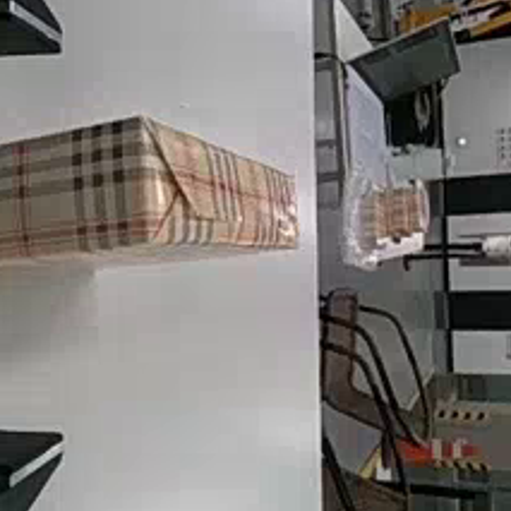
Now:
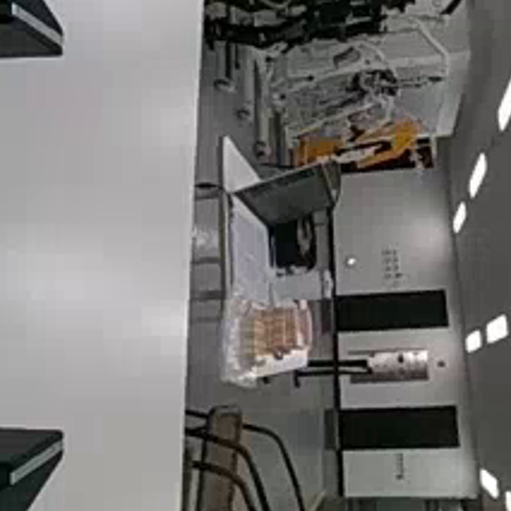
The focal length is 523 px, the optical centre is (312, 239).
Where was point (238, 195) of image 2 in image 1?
[353, 64]
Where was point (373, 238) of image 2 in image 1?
[486, 115]
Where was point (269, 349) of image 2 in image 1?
[389, 231]
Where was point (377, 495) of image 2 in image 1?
[486, 372]
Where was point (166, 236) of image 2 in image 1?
[288, 103]
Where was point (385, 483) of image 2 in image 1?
[494, 361]
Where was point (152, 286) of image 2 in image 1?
[277, 160]
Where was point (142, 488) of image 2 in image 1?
[282, 375]
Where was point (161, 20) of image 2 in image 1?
out of view
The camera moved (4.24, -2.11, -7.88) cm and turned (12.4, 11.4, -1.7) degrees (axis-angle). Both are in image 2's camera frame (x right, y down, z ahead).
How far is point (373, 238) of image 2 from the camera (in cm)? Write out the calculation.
Same point in image 1: (486, 115)
Lens distortion: small
Corrected for the turn = (486, 115) rotated by (-12.4, -11.4, 1.7) degrees = (375, 237)
Shift in x = 375 - 373 = 2 px, too small to triangulate
Depth ≈ 864.9 cm
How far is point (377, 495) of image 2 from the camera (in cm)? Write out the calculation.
Same point in image 1: (486, 372)
Lens distortion: small
Corrected for the turn = (486, 372) rotated by (-12.4, -11.4, 1.7) degrees = (380, 496)
Shift in x = 380 - 377 = 3 px, too small to triangulate
Depth ≈ 856.3 cm
